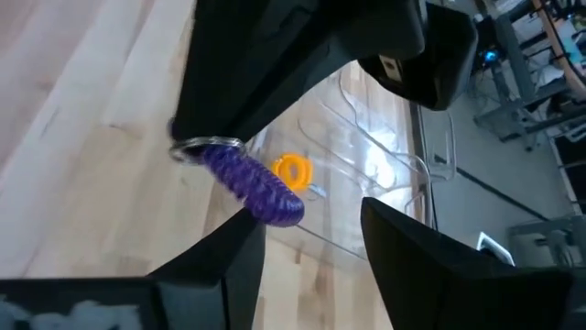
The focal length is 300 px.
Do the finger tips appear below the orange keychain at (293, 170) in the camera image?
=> yes
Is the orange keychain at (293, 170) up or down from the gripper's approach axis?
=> down
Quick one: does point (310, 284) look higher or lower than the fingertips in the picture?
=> lower
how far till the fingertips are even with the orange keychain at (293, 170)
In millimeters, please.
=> 283
